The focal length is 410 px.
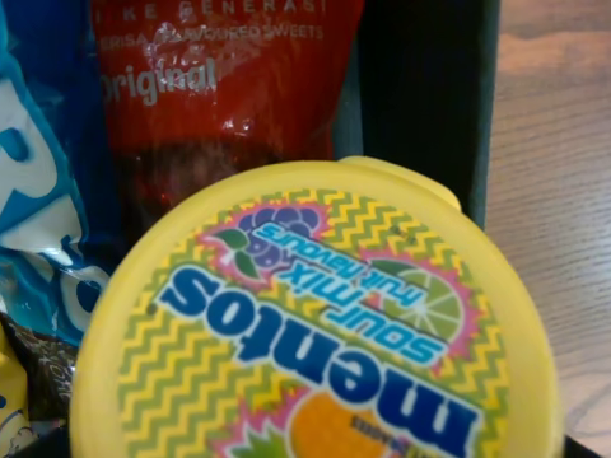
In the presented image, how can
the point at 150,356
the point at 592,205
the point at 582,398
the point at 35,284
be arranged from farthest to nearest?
the point at 582,398 > the point at 592,205 > the point at 35,284 > the point at 150,356

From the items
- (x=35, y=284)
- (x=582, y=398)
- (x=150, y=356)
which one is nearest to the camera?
(x=150, y=356)

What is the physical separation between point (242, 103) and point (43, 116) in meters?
0.041

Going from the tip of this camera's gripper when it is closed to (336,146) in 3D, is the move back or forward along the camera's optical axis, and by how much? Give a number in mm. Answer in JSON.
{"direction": "forward", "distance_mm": 52}

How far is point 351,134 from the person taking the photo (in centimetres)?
14.7

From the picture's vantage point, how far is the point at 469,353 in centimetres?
6.1

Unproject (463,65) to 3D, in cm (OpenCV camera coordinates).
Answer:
(3.1, -3.2, 8.1)

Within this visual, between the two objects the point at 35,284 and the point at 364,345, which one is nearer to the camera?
the point at 364,345

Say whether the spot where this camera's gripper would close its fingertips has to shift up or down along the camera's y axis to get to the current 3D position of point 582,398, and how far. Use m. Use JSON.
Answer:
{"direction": "down", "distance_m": 0.064}

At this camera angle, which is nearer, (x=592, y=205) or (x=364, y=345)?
(x=364, y=345)

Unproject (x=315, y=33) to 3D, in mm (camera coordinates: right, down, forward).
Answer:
(2, -47, 100)

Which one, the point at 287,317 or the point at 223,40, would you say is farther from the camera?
the point at 223,40

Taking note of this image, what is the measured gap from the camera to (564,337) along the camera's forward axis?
213 mm

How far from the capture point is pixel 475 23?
0.076 metres

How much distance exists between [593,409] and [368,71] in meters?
0.244

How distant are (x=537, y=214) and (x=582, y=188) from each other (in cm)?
2.3

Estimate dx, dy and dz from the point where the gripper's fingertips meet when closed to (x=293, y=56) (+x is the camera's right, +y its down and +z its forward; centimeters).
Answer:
(-0.2, -7.5, 0.4)

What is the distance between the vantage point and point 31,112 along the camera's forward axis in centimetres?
7.2

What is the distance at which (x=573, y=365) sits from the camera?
22.3 centimetres

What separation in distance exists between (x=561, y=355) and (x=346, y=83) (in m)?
0.188

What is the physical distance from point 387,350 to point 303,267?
0.059ft

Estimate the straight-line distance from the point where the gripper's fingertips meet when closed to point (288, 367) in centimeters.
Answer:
3.9

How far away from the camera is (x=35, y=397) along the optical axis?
9.0 cm

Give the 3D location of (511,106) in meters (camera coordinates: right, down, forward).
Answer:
(0.080, -0.048, 0.159)

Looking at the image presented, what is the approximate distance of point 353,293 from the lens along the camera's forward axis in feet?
0.211

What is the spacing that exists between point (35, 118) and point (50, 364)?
0.052m

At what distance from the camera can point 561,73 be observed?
0.158 m
